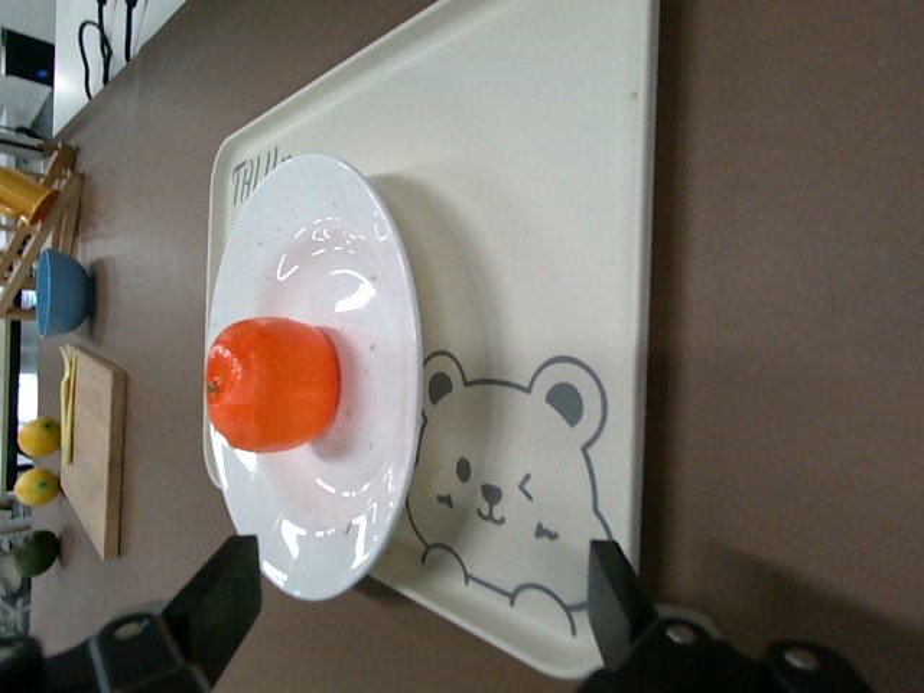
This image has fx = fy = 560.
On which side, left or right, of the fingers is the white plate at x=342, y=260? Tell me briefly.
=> Left!
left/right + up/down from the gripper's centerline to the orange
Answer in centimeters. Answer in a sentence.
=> Move the gripper 8.4 cm left and 2.8 cm up.
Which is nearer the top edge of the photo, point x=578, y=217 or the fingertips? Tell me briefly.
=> Point x=578, y=217 is nearer the top of the photo than the fingertips.
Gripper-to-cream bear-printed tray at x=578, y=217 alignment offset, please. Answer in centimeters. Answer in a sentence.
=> Move 5.2 cm right and 10.2 cm up to align with the cream bear-printed tray.
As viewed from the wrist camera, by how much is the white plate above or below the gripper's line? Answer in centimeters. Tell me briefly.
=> A correction of 9.1 cm up.
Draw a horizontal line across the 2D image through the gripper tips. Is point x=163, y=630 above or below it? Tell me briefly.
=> Point x=163, y=630 appears below the gripper tips in the 2D image.
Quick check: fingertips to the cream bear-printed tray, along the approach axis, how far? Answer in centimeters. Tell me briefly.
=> Roughly 5.2 cm.
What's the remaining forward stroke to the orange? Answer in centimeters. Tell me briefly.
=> 11.7 cm.
